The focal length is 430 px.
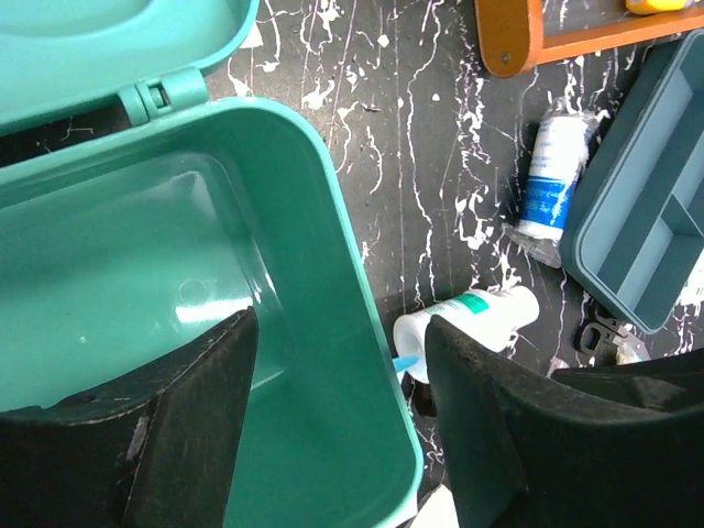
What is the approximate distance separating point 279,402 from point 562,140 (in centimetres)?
25.1

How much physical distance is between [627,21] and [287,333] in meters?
0.34

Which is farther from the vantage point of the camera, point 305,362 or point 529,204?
point 529,204

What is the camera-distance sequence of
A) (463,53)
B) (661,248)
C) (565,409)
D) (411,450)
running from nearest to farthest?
(565,409), (411,450), (463,53), (661,248)

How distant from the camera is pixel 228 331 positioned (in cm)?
12.0

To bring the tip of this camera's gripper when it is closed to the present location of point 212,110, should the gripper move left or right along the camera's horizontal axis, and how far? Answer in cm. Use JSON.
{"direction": "left", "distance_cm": 3.0}

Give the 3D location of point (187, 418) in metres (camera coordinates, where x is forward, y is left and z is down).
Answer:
(0.087, 0.032, 0.031)

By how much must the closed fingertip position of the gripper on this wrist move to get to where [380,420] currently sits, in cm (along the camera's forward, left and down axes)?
(2.2, -1.6, 4.2)

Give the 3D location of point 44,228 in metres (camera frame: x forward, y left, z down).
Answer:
(0.195, 0.137, -0.018)

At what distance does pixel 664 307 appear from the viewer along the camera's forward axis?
1.259 feet

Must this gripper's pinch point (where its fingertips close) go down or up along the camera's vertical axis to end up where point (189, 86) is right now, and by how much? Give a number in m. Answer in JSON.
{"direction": "up", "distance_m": 0.060}

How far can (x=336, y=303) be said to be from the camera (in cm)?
16.1

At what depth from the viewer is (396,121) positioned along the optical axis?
0.26 m

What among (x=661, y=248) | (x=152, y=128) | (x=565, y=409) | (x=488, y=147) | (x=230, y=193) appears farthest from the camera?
(x=661, y=248)

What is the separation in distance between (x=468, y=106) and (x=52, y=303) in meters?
0.27

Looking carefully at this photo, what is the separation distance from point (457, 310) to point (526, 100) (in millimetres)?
159

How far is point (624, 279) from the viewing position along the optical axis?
34.8 cm

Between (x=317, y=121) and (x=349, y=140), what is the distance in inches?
0.88

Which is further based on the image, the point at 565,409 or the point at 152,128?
the point at 152,128

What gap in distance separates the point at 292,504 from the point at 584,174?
31.6 cm

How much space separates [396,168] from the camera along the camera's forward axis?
0.27 meters

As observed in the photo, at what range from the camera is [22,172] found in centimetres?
9.2

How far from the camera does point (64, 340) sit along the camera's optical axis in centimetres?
20.9

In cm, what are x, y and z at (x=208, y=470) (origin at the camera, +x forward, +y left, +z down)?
(10.0, 3.2, 4.8)

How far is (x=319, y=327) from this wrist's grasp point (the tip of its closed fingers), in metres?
0.05

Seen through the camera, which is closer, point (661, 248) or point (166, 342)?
point (166, 342)

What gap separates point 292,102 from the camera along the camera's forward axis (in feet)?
0.77
